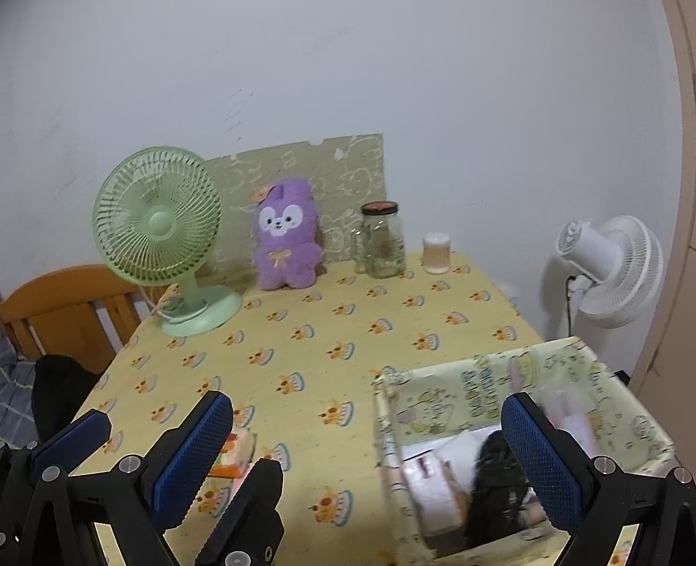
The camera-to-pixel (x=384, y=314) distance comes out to 521mm.
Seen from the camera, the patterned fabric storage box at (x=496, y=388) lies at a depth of 252mm.
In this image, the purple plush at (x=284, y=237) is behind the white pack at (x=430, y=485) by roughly 462mm.
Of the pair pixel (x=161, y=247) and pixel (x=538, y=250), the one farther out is pixel (x=538, y=250).
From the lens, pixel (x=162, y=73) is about 539mm away.
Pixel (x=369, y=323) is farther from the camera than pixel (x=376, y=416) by 292mm.
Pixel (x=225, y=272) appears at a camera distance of 747mm.
